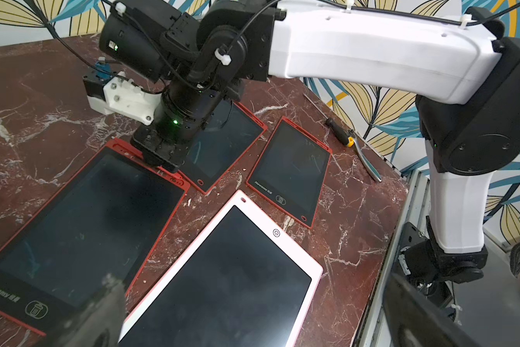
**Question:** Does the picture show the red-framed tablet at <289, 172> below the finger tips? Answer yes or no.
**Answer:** No.

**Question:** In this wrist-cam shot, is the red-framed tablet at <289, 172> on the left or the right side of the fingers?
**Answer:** right

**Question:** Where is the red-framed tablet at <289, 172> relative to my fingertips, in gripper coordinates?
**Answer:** Right 7.4 centimeters / down 21.0 centimeters / forward 38.4 centimeters.

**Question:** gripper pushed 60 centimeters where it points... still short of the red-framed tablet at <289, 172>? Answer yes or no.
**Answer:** No.

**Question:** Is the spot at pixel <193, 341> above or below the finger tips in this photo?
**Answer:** Below.

